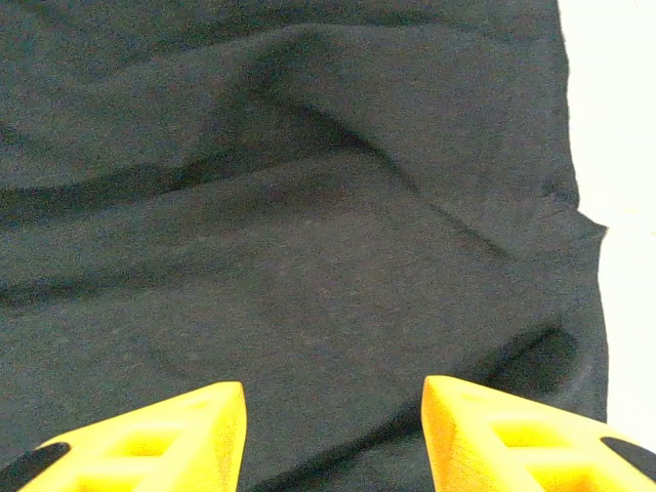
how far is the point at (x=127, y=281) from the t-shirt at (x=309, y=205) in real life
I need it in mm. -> 66
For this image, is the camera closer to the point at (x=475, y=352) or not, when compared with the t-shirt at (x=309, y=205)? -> Nope
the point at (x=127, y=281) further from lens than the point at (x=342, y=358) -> Nope
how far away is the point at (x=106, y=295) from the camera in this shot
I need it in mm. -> 131
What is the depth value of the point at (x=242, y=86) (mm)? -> 131
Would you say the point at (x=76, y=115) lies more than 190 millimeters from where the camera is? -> Nope
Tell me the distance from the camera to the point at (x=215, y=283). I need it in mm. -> 140
